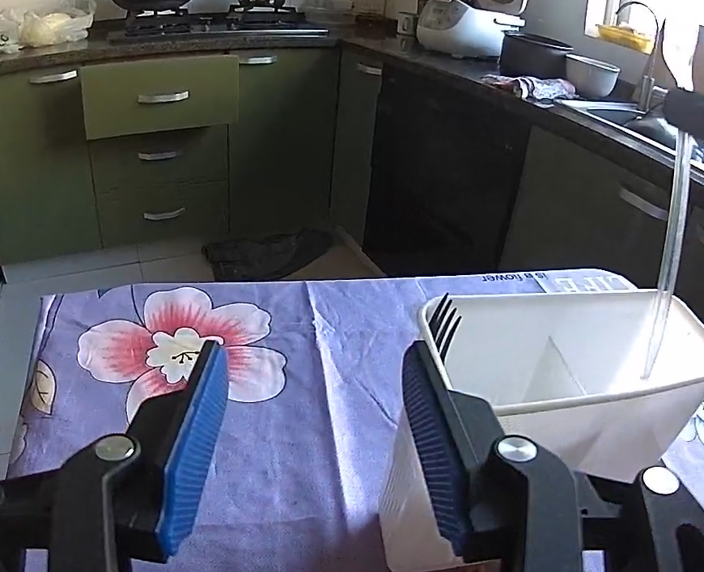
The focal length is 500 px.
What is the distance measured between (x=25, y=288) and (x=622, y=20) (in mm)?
2220

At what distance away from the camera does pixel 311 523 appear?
0.273 meters

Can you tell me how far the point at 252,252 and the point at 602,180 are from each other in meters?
1.297

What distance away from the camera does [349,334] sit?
1.380 feet

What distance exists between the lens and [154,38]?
1314 millimetres

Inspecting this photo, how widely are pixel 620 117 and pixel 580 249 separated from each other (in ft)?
1.319

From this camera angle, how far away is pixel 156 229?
5.399ft

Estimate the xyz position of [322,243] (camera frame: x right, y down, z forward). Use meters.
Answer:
(-0.113, -0.165, 1.913)

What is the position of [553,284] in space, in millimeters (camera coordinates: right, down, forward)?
(220, 2, 512)

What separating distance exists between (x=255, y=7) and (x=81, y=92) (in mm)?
735

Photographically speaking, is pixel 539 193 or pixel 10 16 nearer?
pixel 539 193

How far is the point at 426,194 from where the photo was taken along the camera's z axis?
4.403ft

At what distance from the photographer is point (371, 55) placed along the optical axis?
140.7 cm

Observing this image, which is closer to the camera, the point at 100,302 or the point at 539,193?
the point at 100,302

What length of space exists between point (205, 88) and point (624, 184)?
1.157 m

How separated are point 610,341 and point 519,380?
0.053 meters

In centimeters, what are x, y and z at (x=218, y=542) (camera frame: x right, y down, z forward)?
(-7.4, 15.0, 25.4)

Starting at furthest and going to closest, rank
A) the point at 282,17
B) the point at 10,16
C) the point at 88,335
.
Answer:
the point at 282,17 → the point at 10,16 → the point at 88,335

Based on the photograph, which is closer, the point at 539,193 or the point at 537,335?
the point at 537,335

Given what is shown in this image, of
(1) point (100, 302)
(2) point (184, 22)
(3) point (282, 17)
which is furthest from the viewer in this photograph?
(3) point (282, 17)

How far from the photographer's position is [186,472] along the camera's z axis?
84 mm

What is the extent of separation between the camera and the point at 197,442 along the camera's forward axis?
0.095 metres

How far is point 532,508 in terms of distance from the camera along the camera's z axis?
0.066 m
